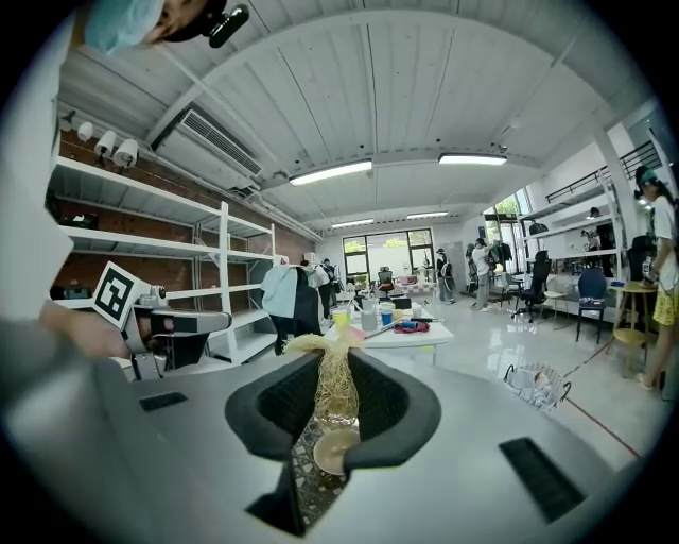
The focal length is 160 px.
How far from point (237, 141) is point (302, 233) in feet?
10.793

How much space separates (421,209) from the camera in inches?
164.31

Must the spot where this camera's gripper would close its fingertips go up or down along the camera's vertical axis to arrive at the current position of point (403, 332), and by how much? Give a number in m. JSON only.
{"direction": "down", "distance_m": 0.249}

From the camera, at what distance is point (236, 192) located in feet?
7.533

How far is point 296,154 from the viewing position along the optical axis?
208.2cm

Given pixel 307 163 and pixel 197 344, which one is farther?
pixel 307 163

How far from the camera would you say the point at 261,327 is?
250.4cm

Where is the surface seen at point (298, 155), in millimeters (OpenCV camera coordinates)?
(-596, -1727, 2116)

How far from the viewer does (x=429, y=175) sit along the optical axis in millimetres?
2700

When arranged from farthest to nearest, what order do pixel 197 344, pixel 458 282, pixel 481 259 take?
pixel 458 282, pixel 481 259, pixel 197 344

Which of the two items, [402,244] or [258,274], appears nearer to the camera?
[258,274]

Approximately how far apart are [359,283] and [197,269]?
14.229 feet

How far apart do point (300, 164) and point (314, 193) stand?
1.061m

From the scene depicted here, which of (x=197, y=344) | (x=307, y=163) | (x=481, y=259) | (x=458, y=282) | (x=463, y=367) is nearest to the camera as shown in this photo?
(x=197, y=344)

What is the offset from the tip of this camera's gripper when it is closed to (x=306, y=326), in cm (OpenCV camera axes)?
(-23.3, 38.7, 105.6)

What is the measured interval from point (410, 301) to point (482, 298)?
9.991ft

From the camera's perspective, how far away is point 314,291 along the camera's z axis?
1.113 meters

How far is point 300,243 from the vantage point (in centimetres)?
497.9

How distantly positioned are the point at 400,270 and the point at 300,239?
336.6 centimetres

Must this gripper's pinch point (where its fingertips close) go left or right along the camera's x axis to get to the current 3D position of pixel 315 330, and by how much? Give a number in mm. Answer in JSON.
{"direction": "left", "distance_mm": 164}

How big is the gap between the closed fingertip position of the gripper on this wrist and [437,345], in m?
0.700

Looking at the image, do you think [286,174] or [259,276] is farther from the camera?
[259,276]

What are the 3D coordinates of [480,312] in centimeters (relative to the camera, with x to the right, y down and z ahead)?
(297.1, 92.3, 263.0)

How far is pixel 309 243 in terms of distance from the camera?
5.558 m

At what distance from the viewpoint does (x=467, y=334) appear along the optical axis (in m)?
1.945

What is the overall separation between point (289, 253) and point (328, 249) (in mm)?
1495

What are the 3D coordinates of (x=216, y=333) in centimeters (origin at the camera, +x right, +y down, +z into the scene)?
(-123.4, 65.9, 134.6)
